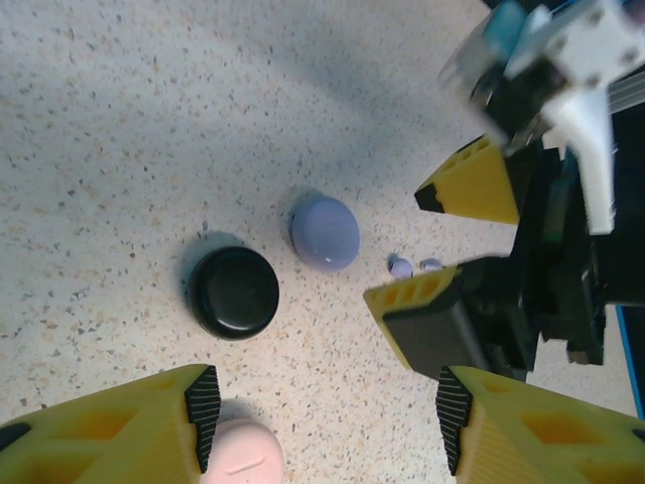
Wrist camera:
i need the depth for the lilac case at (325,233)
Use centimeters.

roughly 24.7 centimeters

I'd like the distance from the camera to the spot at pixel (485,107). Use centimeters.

roughly 12.8 centimeters

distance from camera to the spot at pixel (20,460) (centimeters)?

roughly 5.5 centimeters

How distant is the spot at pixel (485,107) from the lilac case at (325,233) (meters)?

roughly 0.135 meters

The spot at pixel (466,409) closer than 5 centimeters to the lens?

no

